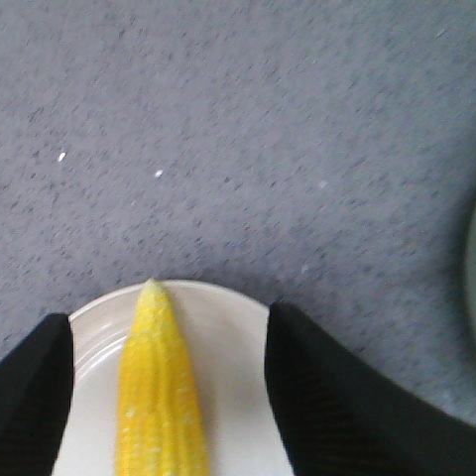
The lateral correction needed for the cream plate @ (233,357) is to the right.
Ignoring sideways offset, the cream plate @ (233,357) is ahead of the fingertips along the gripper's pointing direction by 0.133m.
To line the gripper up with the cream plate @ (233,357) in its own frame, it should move 0.040m right and 0.108m down.
